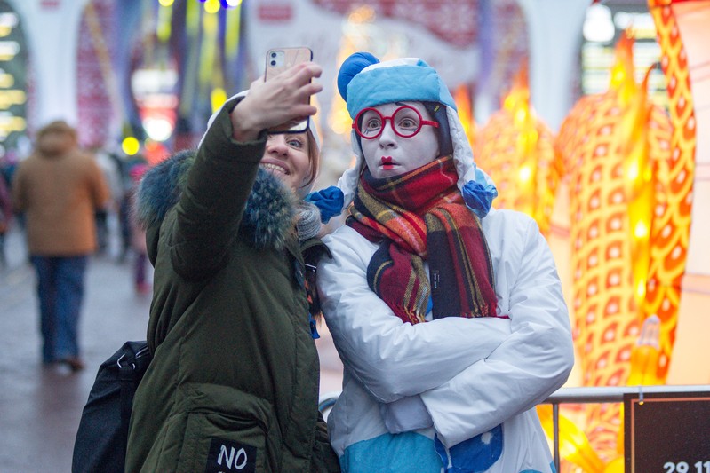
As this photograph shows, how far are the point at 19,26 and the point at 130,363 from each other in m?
41.5

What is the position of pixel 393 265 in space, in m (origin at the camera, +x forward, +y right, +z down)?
(4.27, 0.08, 0.06)

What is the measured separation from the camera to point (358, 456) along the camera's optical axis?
4176mm

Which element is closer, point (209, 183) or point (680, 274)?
point (209, 183)

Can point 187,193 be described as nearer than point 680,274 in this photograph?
Yes

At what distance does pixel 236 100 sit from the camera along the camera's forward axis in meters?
3.63

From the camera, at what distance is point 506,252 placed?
443 cm

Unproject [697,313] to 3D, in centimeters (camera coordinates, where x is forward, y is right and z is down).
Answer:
(677, 119, 27)

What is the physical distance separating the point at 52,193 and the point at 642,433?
955cm

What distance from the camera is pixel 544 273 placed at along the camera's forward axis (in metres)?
4.36

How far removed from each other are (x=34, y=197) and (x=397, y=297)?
33.3 ft

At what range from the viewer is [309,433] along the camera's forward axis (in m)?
3.99

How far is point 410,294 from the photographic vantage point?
4.22 meters

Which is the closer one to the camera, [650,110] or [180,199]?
[180,199]

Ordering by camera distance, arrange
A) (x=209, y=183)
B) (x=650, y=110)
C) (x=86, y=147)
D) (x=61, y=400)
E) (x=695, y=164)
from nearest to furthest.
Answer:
(x=209, y=183), (x=695, y=164), (x=650, y=110), (x=61, y=400), (x=86, y=147)

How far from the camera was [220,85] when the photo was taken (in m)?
40.3

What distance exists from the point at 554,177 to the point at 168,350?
236 inches

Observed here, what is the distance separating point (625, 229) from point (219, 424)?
4.99 metres

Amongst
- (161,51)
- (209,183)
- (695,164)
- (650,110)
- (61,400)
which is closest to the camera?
(209,183)

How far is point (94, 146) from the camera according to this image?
119 ft

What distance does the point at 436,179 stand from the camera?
4.45 meters

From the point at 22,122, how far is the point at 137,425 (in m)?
45.4

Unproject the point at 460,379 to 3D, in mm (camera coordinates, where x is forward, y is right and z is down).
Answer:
(4062, 221, 299)
